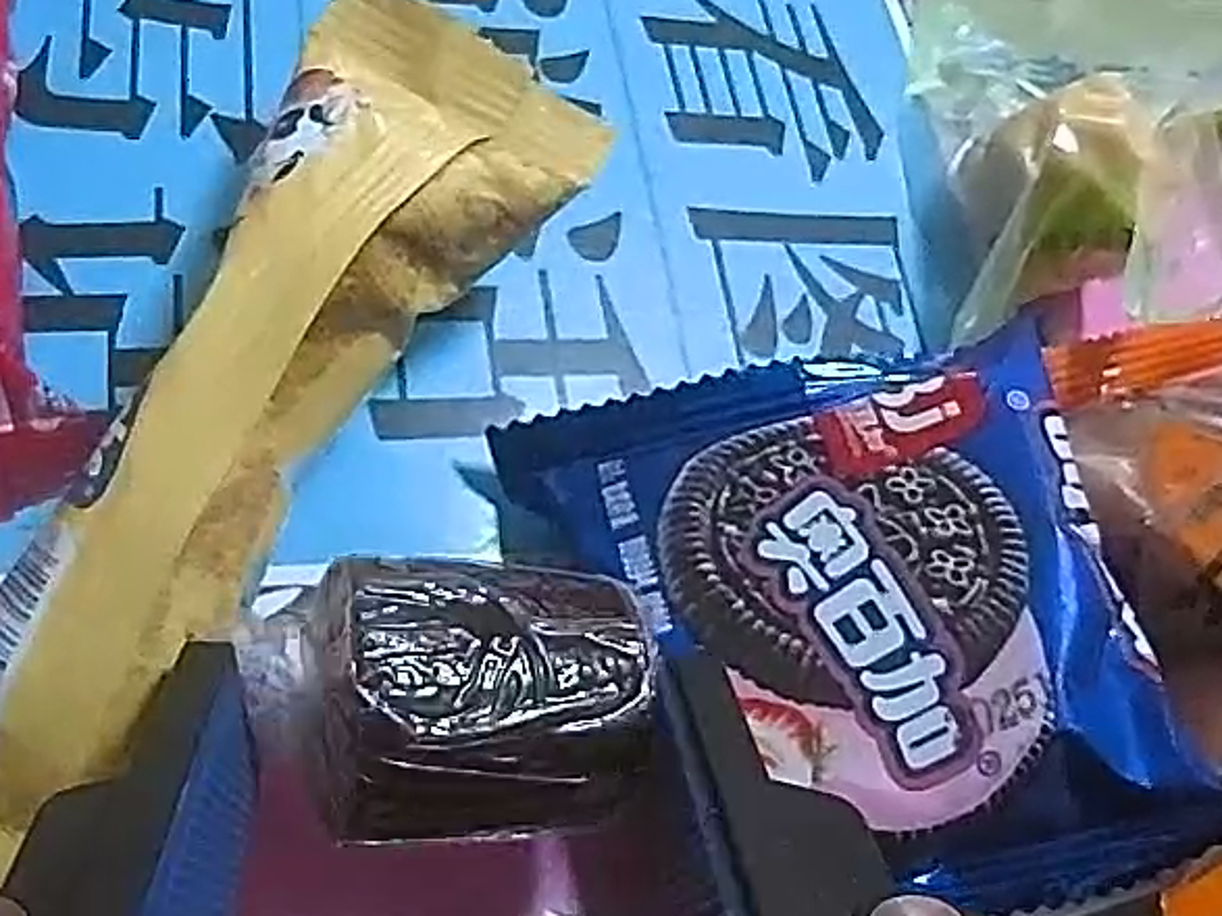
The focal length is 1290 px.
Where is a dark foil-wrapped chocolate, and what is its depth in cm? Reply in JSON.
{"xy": [477, 696], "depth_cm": 10.5}
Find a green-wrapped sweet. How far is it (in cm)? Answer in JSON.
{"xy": [1091, 132], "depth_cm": 17.5}
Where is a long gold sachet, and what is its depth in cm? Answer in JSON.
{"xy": [263, 359], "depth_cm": 12.5}
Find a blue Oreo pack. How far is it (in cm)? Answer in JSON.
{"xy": [883, 590], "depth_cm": 13.1}
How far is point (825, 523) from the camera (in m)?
0.136
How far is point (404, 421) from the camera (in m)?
0.162
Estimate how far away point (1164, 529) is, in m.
0.136
